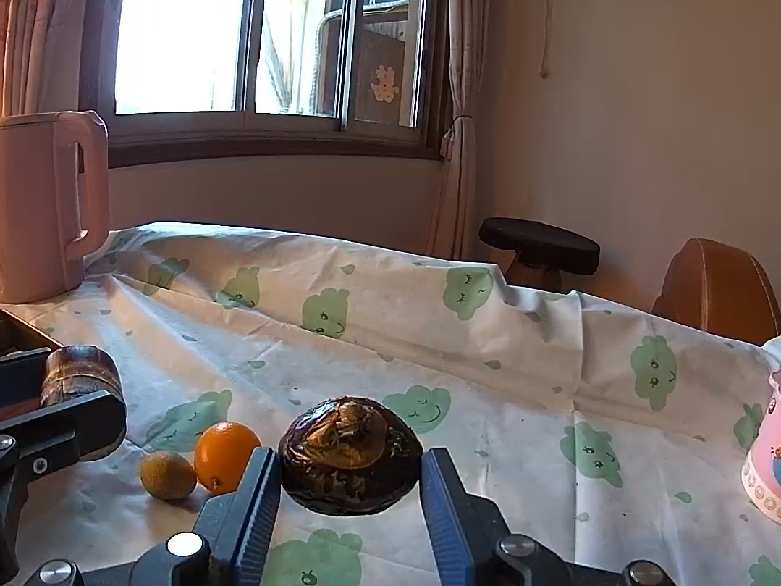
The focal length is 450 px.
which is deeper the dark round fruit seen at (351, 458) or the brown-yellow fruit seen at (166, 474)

Probably the brown-yellow fruit.

